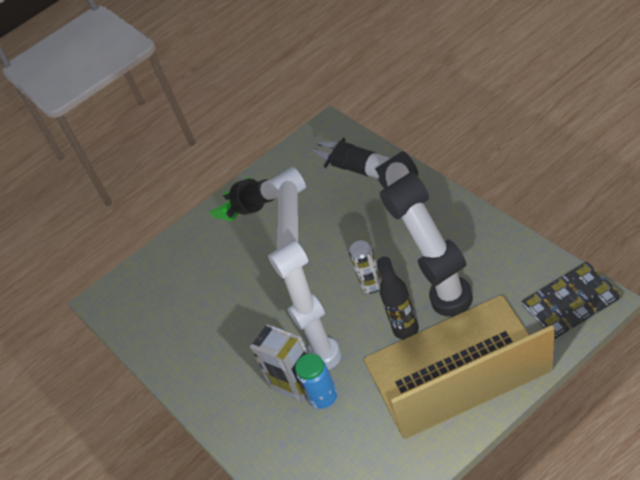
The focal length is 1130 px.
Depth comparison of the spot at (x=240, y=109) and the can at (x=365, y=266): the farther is the spot at (x=240, y=109).
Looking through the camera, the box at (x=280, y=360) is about 234 cm away.
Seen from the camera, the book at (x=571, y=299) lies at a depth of 243 cm.
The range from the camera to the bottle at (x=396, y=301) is 239 cm.
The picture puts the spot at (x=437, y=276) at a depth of 239 cm.
